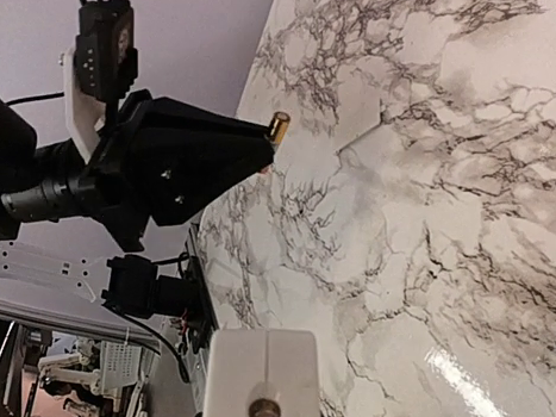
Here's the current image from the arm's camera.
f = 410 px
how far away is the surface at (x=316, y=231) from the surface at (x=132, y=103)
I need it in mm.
174 millimetres

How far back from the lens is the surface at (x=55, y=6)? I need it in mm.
586 millimetres

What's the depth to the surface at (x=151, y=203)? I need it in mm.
245 millimetres

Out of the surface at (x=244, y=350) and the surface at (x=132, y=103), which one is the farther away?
the surface at (x=132, y=103)

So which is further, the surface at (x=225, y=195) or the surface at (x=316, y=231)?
the surface at (x=225, y=195)

